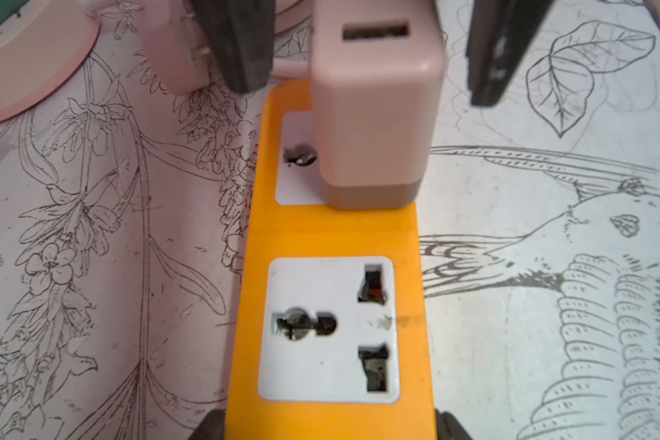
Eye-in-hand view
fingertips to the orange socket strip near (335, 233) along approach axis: 2.7 centimeters
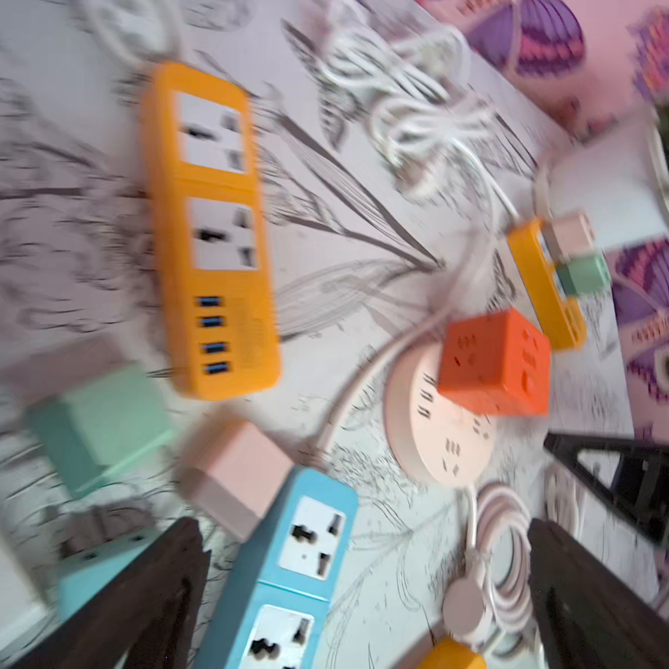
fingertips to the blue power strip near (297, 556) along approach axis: 6.5 centimeters
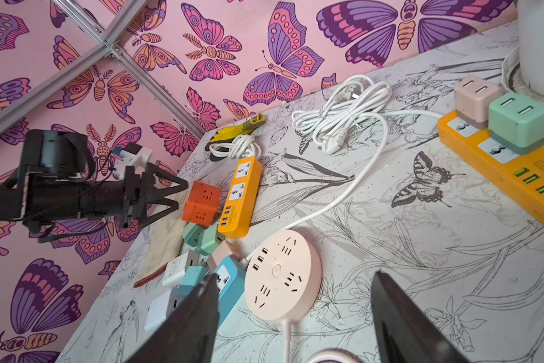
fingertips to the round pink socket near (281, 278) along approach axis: 13.9 centimeters
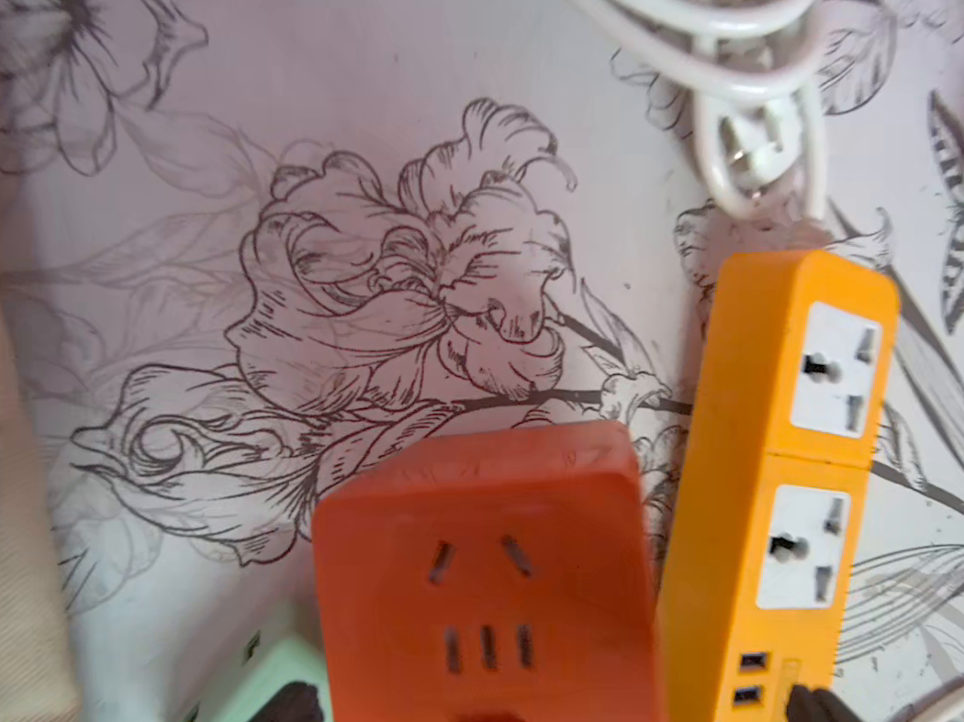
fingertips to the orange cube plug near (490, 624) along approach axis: 0.9 centimeters
